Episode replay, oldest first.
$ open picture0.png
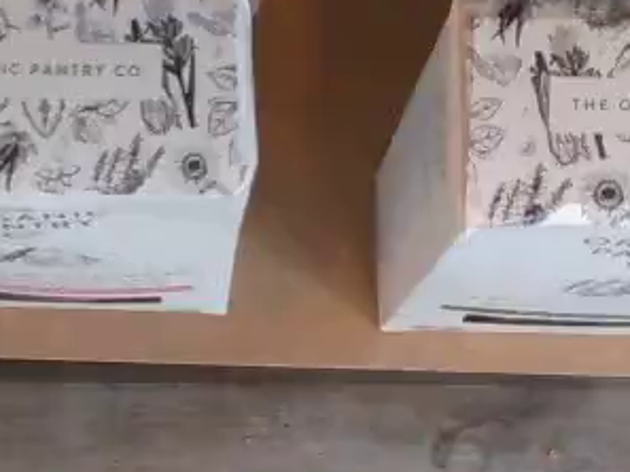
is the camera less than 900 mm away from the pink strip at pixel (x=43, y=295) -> yes
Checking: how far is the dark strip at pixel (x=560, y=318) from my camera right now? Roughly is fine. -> 461 mm
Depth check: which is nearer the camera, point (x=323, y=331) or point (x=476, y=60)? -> point (x=476, y=60)
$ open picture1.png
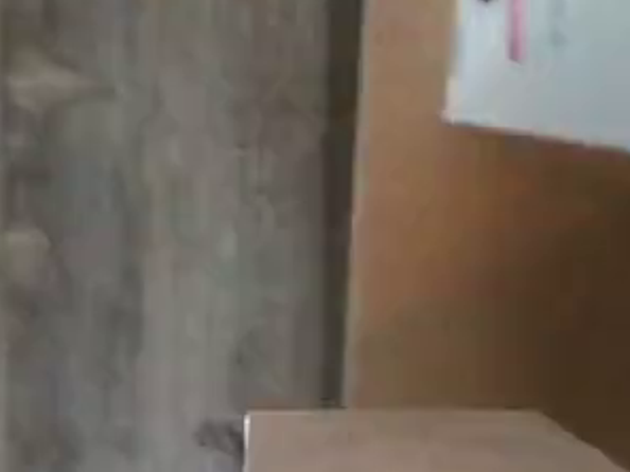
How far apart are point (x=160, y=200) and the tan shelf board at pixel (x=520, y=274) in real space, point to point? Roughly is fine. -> 113 mm
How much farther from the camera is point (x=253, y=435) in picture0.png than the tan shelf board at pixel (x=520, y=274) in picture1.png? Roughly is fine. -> 247 mm
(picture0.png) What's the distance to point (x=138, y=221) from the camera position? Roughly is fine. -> 349 mm
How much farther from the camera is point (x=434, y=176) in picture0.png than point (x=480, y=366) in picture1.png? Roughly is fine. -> 53 mm
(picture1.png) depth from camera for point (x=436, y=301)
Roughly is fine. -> 316 mm
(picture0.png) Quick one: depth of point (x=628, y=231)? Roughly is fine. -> 341 mm
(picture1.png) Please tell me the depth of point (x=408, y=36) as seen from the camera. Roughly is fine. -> 306 mm
